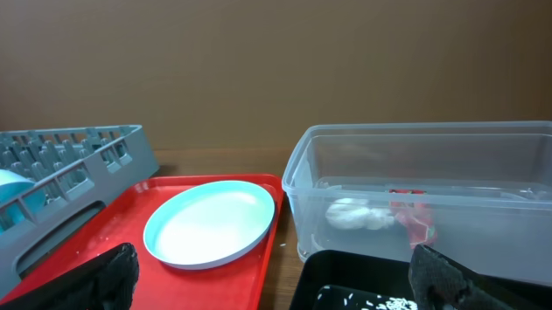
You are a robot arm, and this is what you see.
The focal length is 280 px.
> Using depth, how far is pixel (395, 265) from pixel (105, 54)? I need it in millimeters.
697
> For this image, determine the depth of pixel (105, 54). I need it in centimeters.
62.8
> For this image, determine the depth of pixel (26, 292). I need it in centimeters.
33.4
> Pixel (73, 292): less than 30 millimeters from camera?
nope
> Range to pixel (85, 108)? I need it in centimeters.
70.9
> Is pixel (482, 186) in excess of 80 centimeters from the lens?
nope
